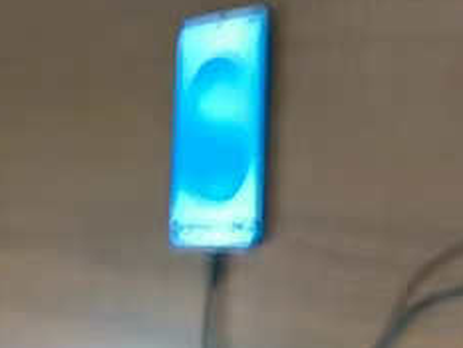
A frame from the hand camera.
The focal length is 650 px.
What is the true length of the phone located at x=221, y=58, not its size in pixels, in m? about 0.162 m
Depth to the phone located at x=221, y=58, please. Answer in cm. about 44.5 cm
